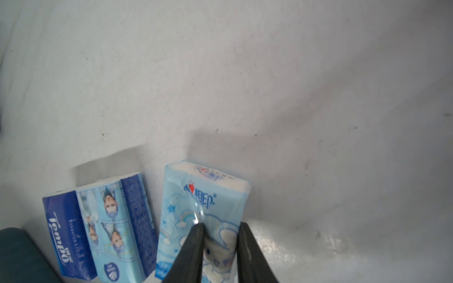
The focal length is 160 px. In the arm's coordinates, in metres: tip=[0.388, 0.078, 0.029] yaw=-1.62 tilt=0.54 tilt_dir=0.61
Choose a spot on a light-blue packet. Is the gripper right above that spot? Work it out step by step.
Light-blue packet: pixel (205, 195)
Where the gripper would land: (220, 231)
Offset right in the picture ≈ -0.004 m
Offset up in the picture ≈ 0.025 m
Picture right, in the arm's axes = (cos(yaw), sin(yaw)) = (cos(-1.62), sin(-1.62)) = (-0.049, -0.999)
Picture up, in the arm's axes = (-sin(yaw), cos(yaw)) = (0.999, -0.049)
Move = offset right × picture right + offset up × picture up = -0.004 × (-0.049, -0.999) + 0.025 × (0.999, -0.049) = (0.025, 0.003) m
Target = tip + move = (0.388, 0.078) + (0.025, 0.003) = (0.413, 0.081) m
Length of the move = √(0.025² + 0.003²) = 0.025 m
Lined up (within 0.02 m)? 0.025 ≥ 0.02, so no
